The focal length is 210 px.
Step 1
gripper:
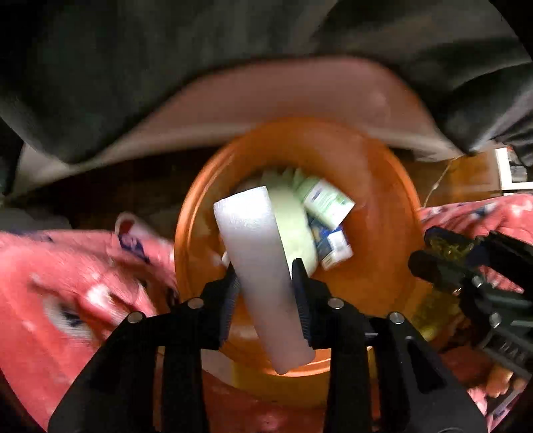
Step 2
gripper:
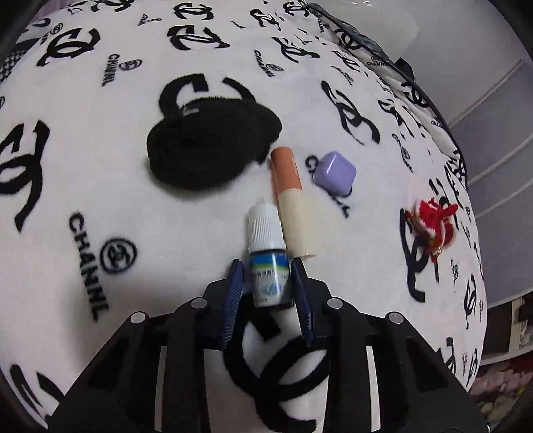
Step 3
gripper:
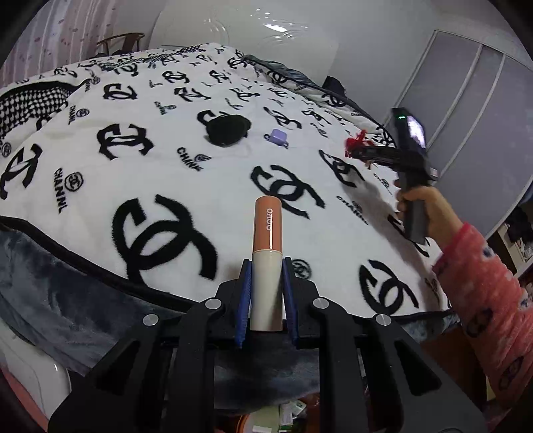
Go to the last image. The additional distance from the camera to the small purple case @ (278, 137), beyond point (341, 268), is 0.155 meters.
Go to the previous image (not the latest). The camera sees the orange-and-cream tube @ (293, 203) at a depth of 0.131 meters.
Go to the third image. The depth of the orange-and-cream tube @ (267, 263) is 0.109 meters.
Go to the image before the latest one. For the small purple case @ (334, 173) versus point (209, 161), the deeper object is the small purple case @ (334, 173).
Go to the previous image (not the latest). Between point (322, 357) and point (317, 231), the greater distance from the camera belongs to point (317, 231).
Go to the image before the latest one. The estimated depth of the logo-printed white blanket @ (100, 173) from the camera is 0.096 meters.
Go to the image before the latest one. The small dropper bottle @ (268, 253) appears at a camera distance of 0.111 meters.
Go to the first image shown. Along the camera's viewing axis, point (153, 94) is 0.069 meters out.
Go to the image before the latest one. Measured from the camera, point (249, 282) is 0.115 meters away.
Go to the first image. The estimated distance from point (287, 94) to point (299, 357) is 0.222 meters.
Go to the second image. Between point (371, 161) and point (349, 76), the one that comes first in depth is point (371, 161).
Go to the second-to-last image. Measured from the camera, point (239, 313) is 0.104 meters away.
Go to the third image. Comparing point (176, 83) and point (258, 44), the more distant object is point (258, 44).
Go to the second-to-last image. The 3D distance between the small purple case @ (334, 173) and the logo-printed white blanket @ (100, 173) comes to 0.171 meters.
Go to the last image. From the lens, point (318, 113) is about 0.635 meters away.
